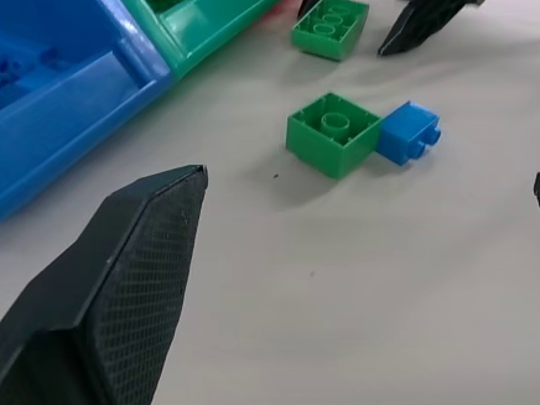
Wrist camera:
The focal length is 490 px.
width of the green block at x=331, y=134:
1.6 in
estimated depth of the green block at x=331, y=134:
8.7 in
